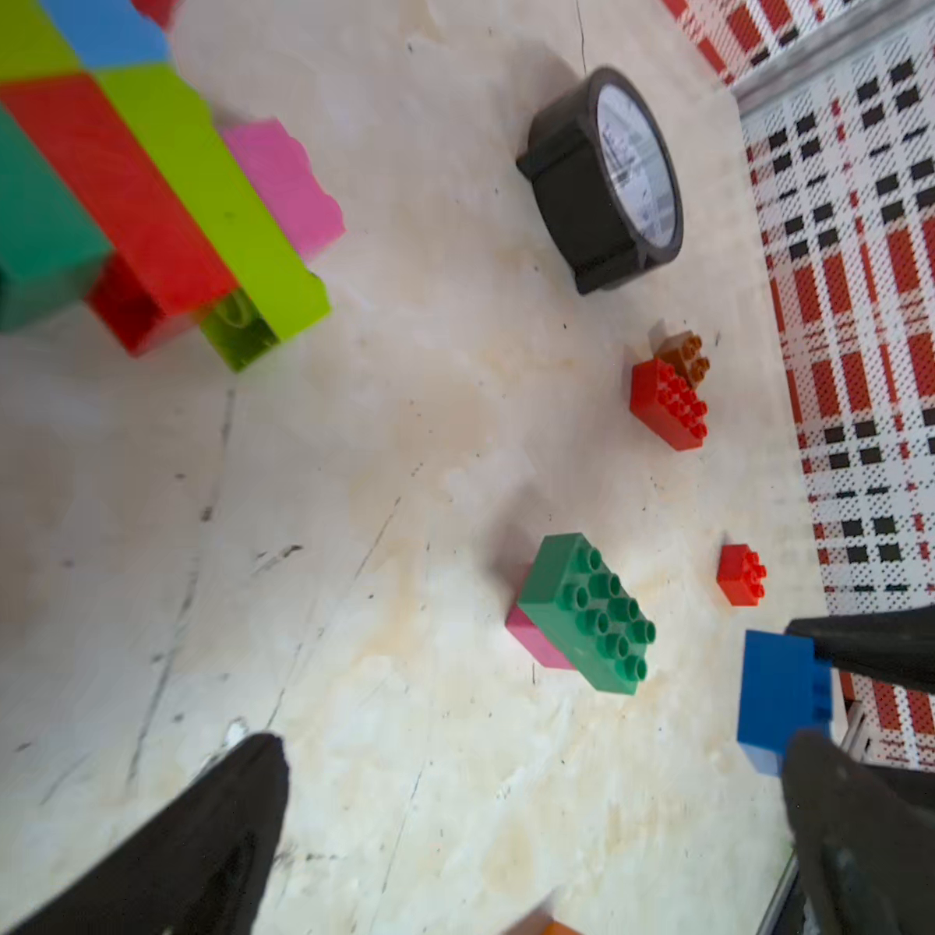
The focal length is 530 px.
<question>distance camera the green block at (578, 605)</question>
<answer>Close to 20.0 centimetres.</answer>
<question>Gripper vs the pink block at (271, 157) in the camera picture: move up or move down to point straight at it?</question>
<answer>In the picture, up.</answer>
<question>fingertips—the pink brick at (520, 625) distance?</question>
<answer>approx 12.6 centimetres</answer>
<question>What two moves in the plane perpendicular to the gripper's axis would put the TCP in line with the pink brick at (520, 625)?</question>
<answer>The alignment correction needed for the pink brick at (520, 625) in the gripper's own frame is 0.4 centimetres to the left and 6.8 centimetres down.</answer>
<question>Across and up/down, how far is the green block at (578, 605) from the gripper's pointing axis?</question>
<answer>Move the gripper 1.8 centimetres to the right and 4.8 centimetres down.</answer>
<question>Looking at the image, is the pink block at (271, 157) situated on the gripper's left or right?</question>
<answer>It's left for the pink block at (271, 157).</answer>
